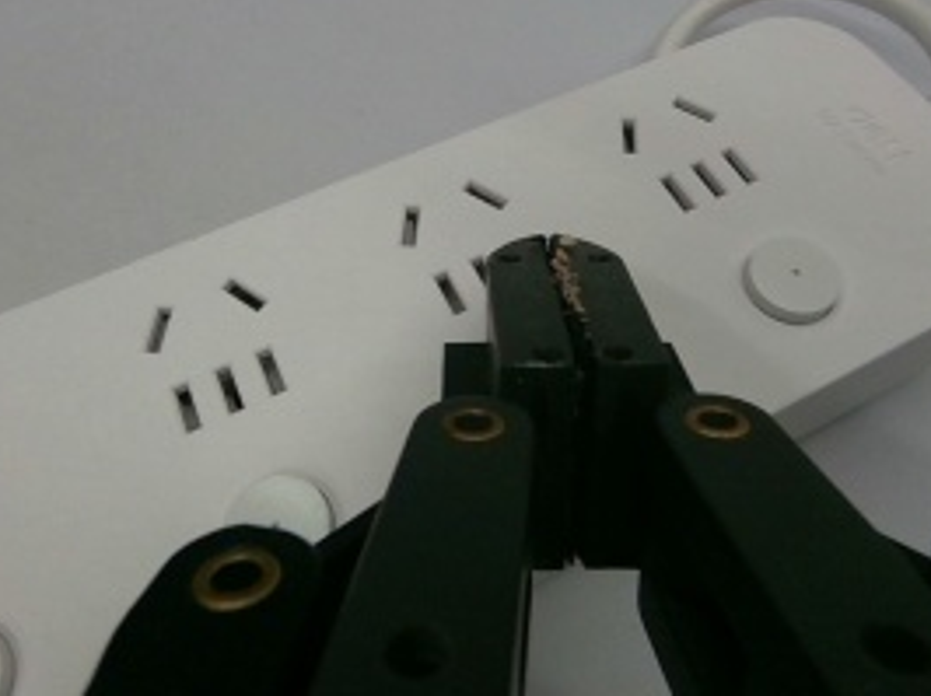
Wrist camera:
**Question:** In which horizontal direction must the round button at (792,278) be translated to be centred in the frame?
**Answer:** left

**Question:** Can you confirm whether the round button is narrower than 30 millimeters? (yes/no)
**Answer:** yes

